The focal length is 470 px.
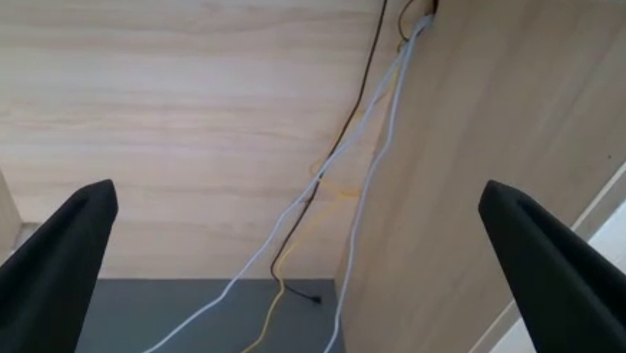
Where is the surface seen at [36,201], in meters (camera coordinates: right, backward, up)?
(-0.586, -0.952, -0.053)

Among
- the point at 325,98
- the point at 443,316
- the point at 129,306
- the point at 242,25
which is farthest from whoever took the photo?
the point at 129,306

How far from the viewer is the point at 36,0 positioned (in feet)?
2.307

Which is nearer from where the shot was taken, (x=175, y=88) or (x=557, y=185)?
(x=557, y=185)

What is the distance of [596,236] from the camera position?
464 mm

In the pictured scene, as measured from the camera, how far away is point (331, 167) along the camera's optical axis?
3.206 ft

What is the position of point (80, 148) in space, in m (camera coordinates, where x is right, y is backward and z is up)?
(-0.447, -0.880, 0.053)

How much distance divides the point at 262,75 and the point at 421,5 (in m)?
0.275

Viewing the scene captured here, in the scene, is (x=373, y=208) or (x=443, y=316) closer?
(x=443, y=316)

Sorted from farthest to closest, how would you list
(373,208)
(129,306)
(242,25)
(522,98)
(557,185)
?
1. (129,306)
2. (373,208)
3. (242,25)
4. (522,98)
5. (557,185)

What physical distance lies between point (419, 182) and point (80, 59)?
588 millimetres

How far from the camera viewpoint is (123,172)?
3.066 feet

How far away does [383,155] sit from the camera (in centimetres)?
92.1

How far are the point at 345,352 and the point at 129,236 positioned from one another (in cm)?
57.7

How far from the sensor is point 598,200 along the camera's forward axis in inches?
17.39

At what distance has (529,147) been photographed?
523 millimetres

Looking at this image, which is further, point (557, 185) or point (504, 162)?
point (504, 162)

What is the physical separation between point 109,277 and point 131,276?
0.191ft

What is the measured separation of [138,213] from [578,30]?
85.3 centimetres

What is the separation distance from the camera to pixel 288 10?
0.768 m

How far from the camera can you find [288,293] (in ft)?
3.876

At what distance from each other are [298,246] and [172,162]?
37.2cm

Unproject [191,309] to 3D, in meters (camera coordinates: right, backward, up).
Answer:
(-0.298, -1.113, -0.326)
